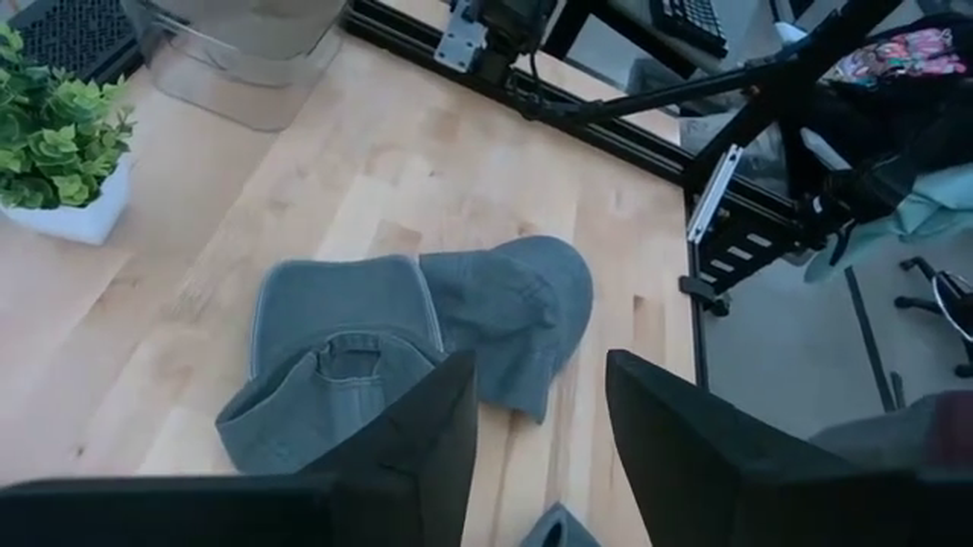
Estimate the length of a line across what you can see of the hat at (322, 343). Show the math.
Real span ≈ 19.7 cm
Opposite edges: (219, 414), (421, 277)
Span in the image = √((421 - 219)² + (414 - 277)²) = 244 px
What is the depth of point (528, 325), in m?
0.51
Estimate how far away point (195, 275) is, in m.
0.44
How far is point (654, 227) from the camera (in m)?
0.73
